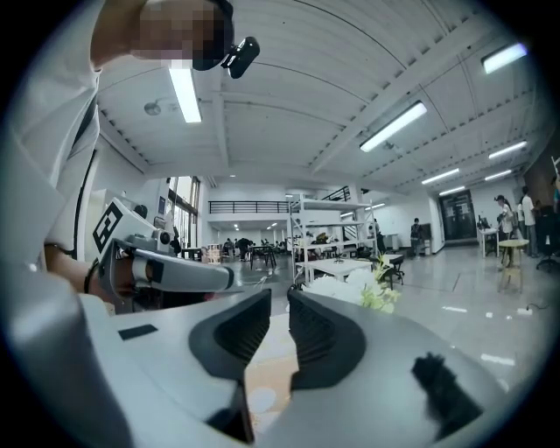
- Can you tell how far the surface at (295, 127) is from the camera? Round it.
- approx. 1.9 m
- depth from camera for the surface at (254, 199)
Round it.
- approx. 5.7 m
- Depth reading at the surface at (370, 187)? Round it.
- approx. 3.8 m
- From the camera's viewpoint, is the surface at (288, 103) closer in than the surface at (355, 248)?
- yes
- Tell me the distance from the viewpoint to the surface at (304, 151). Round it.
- approx. 2.5 m
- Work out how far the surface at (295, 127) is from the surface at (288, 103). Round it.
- approx. 0.5 m
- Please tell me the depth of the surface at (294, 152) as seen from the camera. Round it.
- approx. 2.6 m
